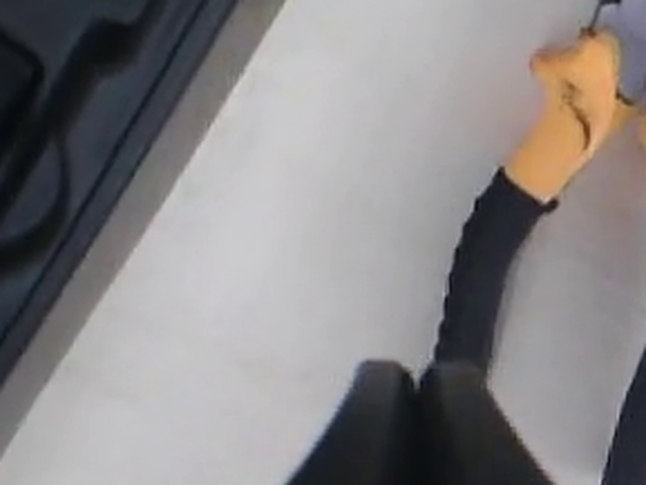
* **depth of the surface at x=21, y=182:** 223 millimetres
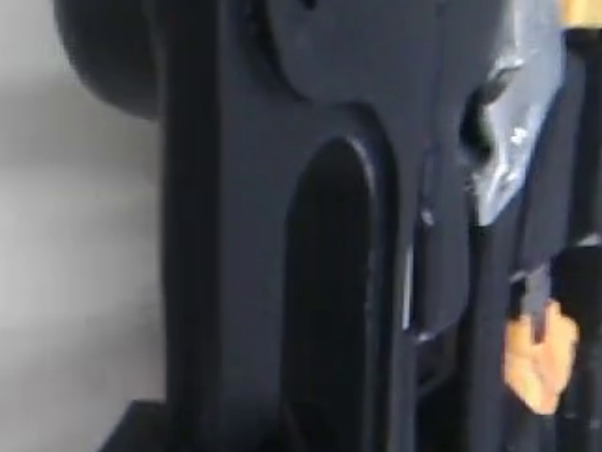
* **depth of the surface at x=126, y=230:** 216 millimetres
